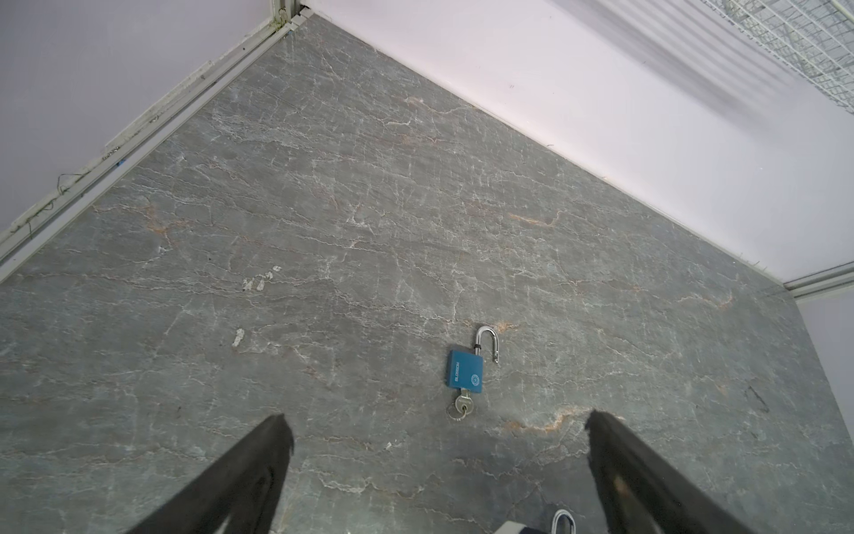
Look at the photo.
Q1. With respect to the gripper, is the blue padlock at (464, 372) located on the left or on the right? Use a full sentence.
A1. Relative to my fingers, the blue padlock at (464, 372) is on my right.

Q2. Determine if the end effector, advanced 20in along its pointing direction, would still be short of the blue padlock at (464, 372). Return a boolean.
A2. False

